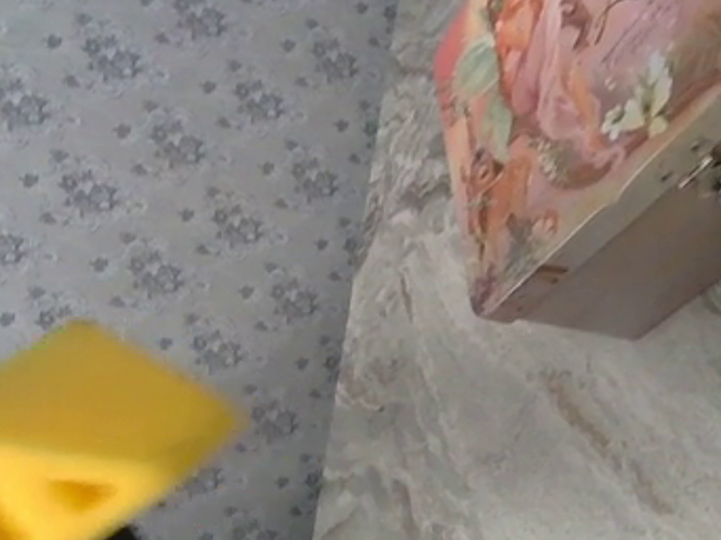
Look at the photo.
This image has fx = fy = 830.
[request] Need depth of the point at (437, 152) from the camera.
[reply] about 62.8 cm
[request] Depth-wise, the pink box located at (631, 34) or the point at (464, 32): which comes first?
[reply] the pink box located at (631, 34)
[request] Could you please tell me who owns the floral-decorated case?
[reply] I'm sorry, but I can't tell who owns it from the photo.
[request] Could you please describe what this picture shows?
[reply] A decorated case with a pink and orange floral design and a metal clasp sits on a grey marble-patterned surface beside a grey floral-patterned area, with a blurry yellow gripper part at the lower left.
